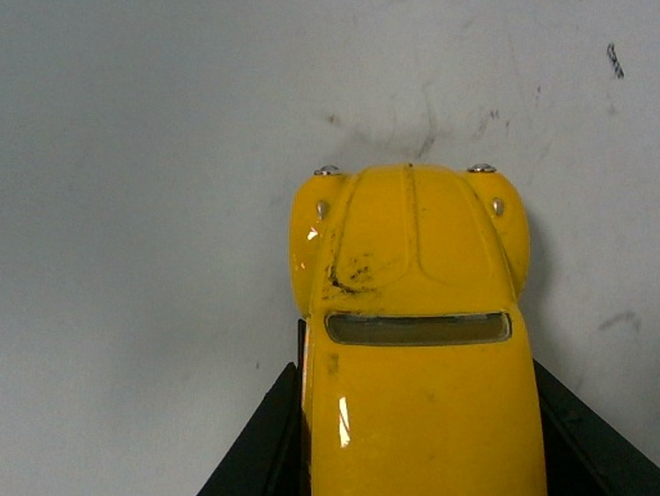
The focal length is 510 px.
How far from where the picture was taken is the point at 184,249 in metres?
0.12

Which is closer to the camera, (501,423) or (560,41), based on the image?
(501,423)

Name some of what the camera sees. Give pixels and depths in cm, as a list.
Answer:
- toy (414, 269): 8.9 cm

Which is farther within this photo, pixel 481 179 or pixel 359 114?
pixel 359 114

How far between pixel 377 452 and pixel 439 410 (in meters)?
0.01

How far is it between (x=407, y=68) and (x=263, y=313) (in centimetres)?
7.2

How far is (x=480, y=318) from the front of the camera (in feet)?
0.28

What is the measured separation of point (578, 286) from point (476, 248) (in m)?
0.04

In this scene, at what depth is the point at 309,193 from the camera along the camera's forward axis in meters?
0.10

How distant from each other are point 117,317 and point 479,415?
8.4cm

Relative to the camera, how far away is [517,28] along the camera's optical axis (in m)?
0.14

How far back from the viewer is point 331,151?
12.8cm

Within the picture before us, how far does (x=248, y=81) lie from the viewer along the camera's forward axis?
0.13m

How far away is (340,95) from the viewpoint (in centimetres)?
13.2

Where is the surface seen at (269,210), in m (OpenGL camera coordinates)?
(-0.014, 0.009, -0.124)

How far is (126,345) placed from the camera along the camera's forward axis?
4.63 inches

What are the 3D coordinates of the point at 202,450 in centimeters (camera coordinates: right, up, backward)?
(-2.8, -4.4, -11.1)

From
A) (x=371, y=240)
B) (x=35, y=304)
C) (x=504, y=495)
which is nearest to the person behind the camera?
(x=504, y=495)
